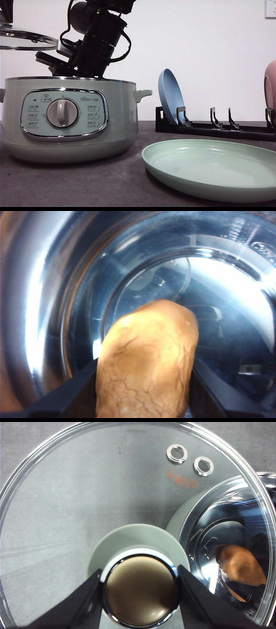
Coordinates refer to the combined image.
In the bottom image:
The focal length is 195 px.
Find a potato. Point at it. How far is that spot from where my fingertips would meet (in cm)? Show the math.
Where the fingertips would meet: pixel (142, 572), depth ≈ 12.3 cm
Potato: pixel (241, 566), depth ≈ 31.8 cm
Forward = object depth - fingertip depth = 31.8 - 12.3 = 19.5 cm
Right of the fingertips ≈ 16.1 cm
Down from the fingertips ≈ 3.7 cm
Total distance = √(forward² + right² + down²) = √(19.5² + 16.1² + 3.7²) = 25.6 cm
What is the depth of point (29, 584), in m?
0.388
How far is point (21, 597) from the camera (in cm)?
38.6
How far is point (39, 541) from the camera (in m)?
0.396
